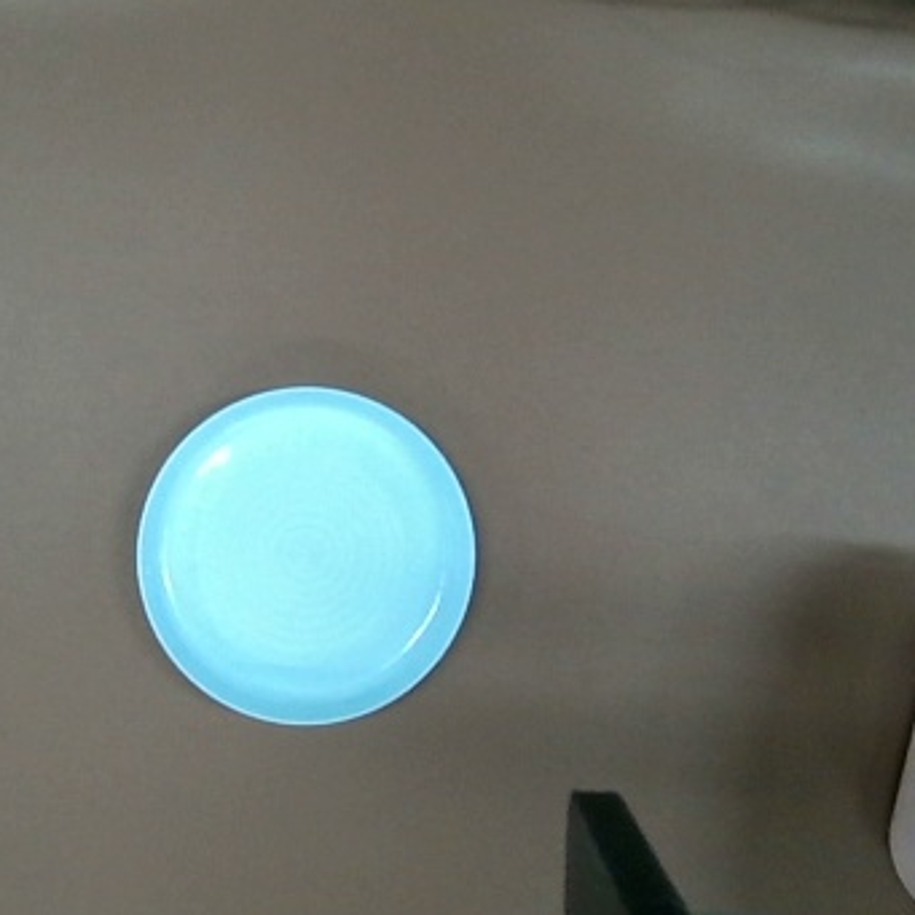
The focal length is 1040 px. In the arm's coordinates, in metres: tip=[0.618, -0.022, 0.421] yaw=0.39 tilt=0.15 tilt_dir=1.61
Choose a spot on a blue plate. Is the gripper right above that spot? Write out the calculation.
Blue plate: at (307, 546)
Going straight down, the gripper lands at: (270, 609)
Error right in the picture: about 0.021 m
Error up in the picture: about 0.035 m
Picture right, in the arm's axes = (cos(yaw), sin(yaw)) = (cos(0.39), sin(0.39)) = (0.925, 0.380)
Picture up, in the arm's axes = (-sin(yaw), cos(yaw)) = (-0.380, 0.925)
Move = error right * picture right + error up * picture up = 0.021 * (0.925, 0.380) + 0.035 * (-0.380, 0.925) = (0.006, 0.040) m
Goal = tip + move = (0.618, -0.022) + (0.006, 0.040) = (0.624, 0.018) m
Distance to move = sqrt(0.006^2 + 0.040^2) = 0.040 m
Lined up (within 0.02 m)? 0.040 >= 0.02, so no
